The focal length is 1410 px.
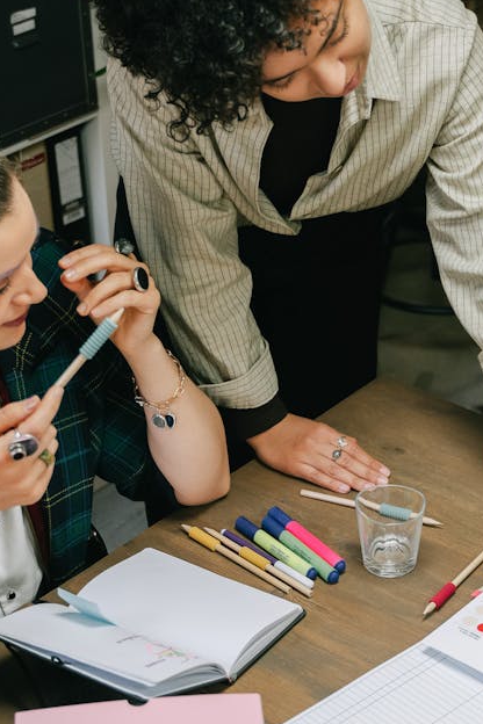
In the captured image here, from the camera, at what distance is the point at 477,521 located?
1642 mm

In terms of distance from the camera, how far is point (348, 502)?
1673mm

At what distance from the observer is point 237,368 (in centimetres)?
181

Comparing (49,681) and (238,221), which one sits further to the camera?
(238,221)

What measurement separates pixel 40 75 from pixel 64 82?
7 centimetres

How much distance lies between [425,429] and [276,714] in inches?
21.9

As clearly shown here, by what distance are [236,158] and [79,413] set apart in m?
0.37

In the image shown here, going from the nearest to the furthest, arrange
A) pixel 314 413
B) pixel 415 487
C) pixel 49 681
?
pixel 49 681
pixel 415 487
pixel 314 413

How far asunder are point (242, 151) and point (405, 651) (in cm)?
66

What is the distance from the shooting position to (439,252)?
1823 millimetres

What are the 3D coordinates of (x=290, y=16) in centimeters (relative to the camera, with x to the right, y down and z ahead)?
(5, -36, 146)

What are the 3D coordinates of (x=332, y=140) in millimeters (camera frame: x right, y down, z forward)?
(119, -288, 1838)

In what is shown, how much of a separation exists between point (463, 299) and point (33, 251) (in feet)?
1.79

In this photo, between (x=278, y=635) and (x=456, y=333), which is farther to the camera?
(x=456, y=333)

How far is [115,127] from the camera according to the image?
5.85 ft

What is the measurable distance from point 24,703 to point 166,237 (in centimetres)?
64

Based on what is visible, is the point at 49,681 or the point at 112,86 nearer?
the point at 49,681

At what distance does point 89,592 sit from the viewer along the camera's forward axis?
1.51 m

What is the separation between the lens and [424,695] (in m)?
1.38

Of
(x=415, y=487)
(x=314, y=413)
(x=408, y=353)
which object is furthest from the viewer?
(x=408, y=353)

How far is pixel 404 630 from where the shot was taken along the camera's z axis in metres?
1.47

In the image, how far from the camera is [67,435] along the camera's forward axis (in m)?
1.68

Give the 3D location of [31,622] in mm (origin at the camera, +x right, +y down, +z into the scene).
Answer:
(-213, 265, 1422)
